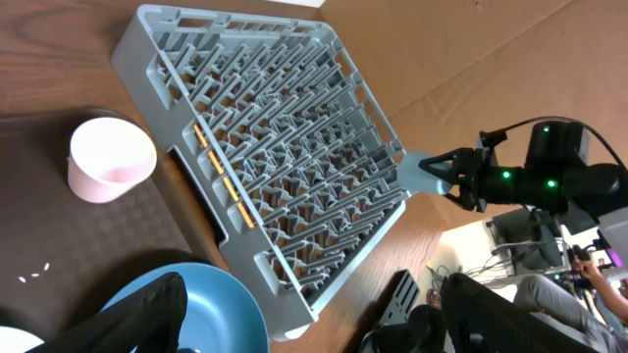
Query: How should the TCP move, along its own three axes, to reach the blue plate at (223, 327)? Report lengths in centimeters.
Result: Left 11.8 centimeters, then down 27.8 centimeters, then forward 20.6 centimeters.
